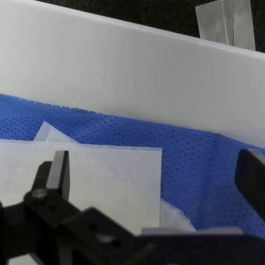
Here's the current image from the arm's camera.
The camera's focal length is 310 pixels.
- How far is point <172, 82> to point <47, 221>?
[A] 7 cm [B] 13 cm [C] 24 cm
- [B] 13 cm
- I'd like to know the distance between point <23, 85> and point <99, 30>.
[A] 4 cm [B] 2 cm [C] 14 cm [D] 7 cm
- [D] 7 cm
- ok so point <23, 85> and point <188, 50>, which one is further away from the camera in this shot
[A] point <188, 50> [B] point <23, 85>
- [B] point <23, 85>
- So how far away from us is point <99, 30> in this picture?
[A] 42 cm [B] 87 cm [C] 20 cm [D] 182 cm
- [C] 20 cm
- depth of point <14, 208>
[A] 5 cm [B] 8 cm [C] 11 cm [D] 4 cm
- [C] 11 cm
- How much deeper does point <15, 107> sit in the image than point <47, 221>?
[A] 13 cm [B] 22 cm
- [A] 13 cm
